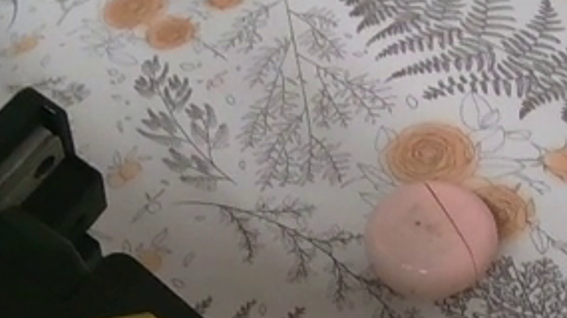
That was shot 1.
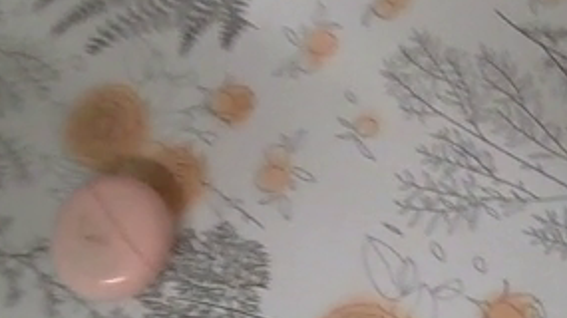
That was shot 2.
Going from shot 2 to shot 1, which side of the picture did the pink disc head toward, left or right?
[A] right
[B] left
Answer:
A
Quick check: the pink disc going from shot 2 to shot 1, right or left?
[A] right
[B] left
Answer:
A
